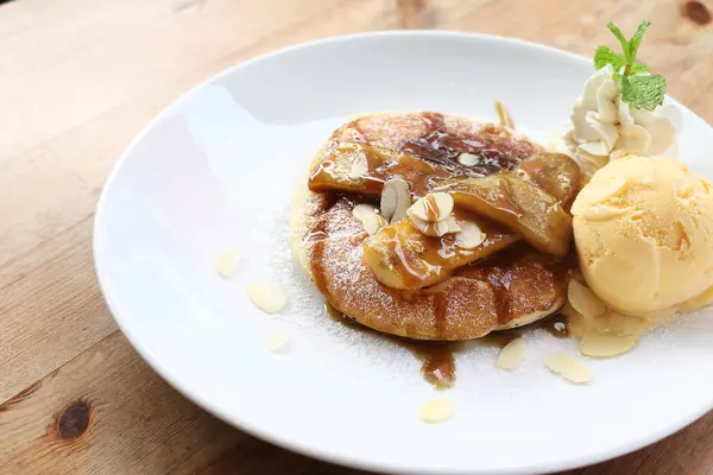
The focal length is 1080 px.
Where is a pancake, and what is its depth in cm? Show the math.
Position in the image: (469, 284)
Edges: (310, 172), (550, 312)
Size in pixels = sqrt((550 - 310)^2 + (312 - 172)^2) = 278 px
True size ≈ 11.7 cm
Depth = focal length * true size / size in pixels = 1080 * 11.7 / 278 = 45.5 cm
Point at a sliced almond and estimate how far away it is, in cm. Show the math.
Position in the image: (606, 344)
Edges: (580, 347), (635, 342)
Size in pixels = sqrt((635 - 580)^2 + (347 - 342)^2) = 55 px
True size ≈ 2.2 cm
Depth = focal length * true size / size in pixels = 1080 * 2.2 / 55 = 43.2 cm
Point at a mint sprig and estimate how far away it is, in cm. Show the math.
Position in the image: (632, 70)
Edges: (609, 24), (652, 109)
Size in pixels = sqrt((652 - 609)^2 + (109 - 24)^2) = 95 px
True size ≈ 4.3 cm
Depth = focal length * true size / size in pixels = 1080 * 4.3 / 95 = 48.9 cm
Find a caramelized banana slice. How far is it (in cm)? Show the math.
Position in the image: (430, 253)
Edges: (366, 264), (516, 234)
Size in pixels = sqrt((516 - 366)^2 + (264 - 234)^2) = 153 px
True size ≈ 6.2 cm
Depth = focal length * true size / size in pixels = 1080 * 6.2 / 153 = 43.8 cm
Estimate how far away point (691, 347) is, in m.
0.435
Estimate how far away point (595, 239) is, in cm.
44.6
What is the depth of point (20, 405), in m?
0.427
